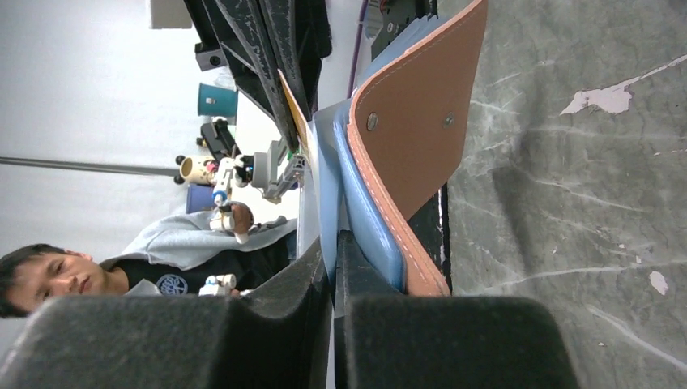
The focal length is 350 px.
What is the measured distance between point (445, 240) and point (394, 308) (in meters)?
0.249

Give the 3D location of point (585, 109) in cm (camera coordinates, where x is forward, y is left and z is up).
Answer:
(16.9, -11.5, 4.1)

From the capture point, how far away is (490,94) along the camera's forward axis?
23.3cm

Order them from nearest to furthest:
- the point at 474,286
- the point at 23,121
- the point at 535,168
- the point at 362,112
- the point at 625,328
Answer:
the point at 362,112 → the point at 625,328 → the point at 535,168 → the point at 474,286 → the point at 23,121

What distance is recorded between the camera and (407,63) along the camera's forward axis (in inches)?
5.04

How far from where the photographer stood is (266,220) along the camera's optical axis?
122.9cm

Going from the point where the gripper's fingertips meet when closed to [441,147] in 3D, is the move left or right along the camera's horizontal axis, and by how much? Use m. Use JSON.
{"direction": "right", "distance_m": 0.051}

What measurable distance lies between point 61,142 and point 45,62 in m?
0.574

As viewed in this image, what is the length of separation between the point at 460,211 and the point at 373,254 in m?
0.176

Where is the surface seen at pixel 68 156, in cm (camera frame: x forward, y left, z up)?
(242.8, 196.5, 25.2)

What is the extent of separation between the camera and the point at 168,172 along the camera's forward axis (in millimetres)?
2587

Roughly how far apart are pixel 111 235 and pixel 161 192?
1.444ft

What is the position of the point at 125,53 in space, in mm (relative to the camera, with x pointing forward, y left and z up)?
(2594, 1675, 1041)

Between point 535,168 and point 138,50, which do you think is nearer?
point 535,168

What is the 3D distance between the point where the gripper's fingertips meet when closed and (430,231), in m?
0.158

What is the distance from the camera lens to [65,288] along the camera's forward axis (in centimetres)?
78.4

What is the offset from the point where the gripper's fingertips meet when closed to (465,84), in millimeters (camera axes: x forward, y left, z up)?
(10, -58, 68)

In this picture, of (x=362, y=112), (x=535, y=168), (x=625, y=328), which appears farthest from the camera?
(x=535, y=168)

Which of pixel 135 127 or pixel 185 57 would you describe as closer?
pixel 135 127

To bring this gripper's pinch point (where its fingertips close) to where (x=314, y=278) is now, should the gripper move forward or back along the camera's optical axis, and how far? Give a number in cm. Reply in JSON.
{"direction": "back", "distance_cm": 5.8}

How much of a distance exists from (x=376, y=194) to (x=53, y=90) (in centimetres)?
321.6

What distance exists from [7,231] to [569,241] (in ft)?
10.458

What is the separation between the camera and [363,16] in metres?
0.481

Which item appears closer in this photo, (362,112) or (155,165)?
(362,112)

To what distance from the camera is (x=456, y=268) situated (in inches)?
10.01

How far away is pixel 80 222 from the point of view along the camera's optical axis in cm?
241.4

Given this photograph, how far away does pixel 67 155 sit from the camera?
242.8 cm
